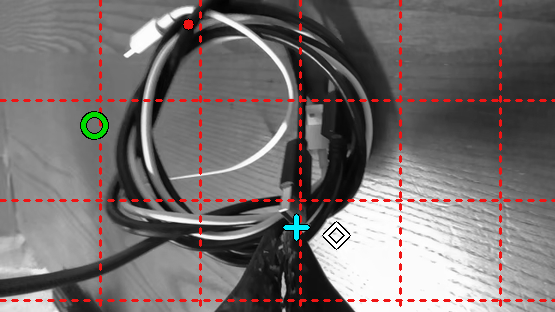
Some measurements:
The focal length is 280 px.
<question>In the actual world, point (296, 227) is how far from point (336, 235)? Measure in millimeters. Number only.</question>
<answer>78</answer>
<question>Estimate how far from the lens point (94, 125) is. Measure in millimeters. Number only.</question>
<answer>352</answer>
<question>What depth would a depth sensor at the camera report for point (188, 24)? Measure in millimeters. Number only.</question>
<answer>115</answer>
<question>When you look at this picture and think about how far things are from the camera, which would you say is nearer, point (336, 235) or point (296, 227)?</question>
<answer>point (296, 227)</answer>
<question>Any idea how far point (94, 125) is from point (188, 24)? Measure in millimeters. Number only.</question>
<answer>305</answer>
